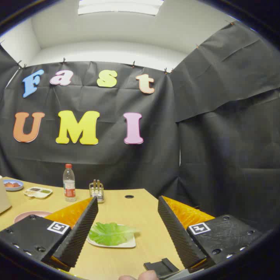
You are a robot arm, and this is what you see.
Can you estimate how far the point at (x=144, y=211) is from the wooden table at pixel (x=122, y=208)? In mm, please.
110 mm.
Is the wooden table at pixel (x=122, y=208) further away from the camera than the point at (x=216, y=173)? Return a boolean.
False
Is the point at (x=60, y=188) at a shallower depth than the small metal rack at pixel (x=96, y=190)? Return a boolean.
False
